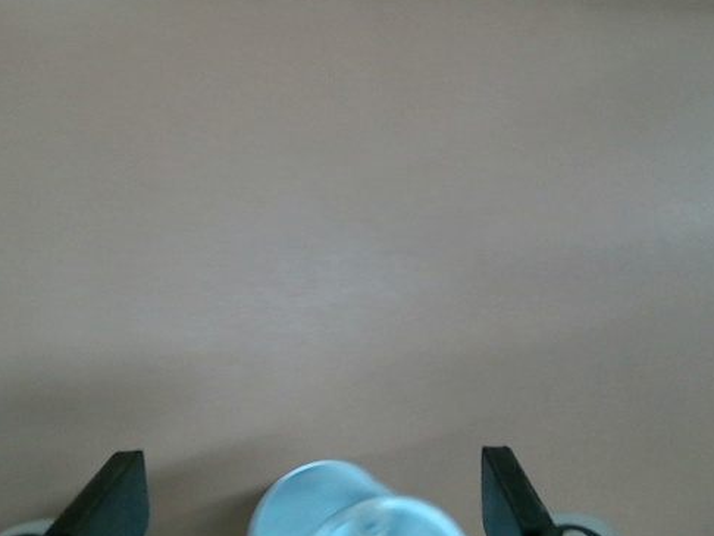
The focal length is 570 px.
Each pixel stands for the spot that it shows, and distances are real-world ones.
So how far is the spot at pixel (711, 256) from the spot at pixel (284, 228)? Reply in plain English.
Straight line: 13.6 inches.
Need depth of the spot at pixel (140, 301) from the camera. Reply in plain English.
The depth is 12.6 inches.
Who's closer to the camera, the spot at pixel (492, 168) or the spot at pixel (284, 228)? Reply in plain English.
The spot at pixel (284, 228) is closer.
